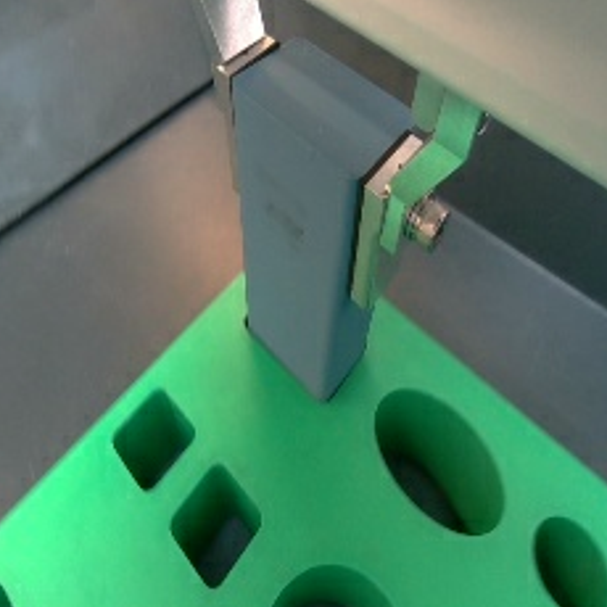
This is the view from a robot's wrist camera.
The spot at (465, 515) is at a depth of 19.9 cm.
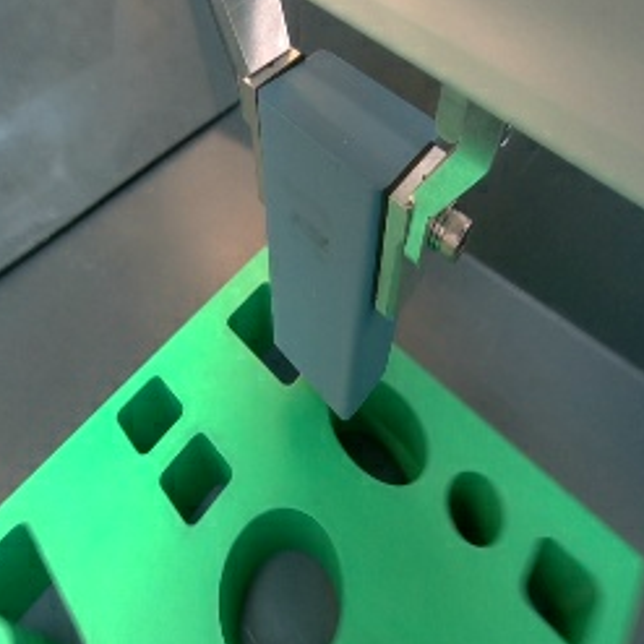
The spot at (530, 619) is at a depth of 16.7 cm.
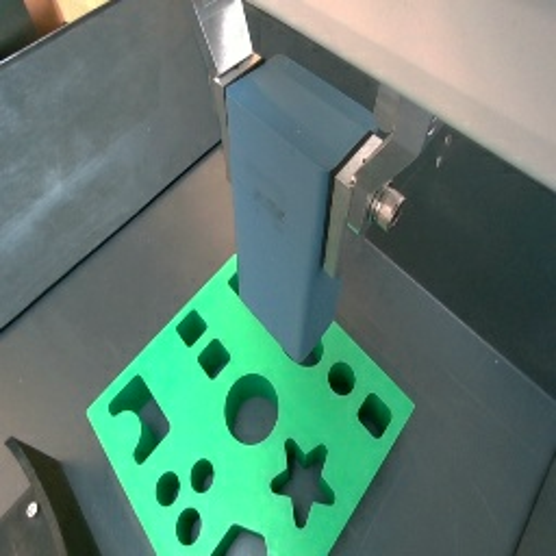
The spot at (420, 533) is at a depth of 31.9 cm.
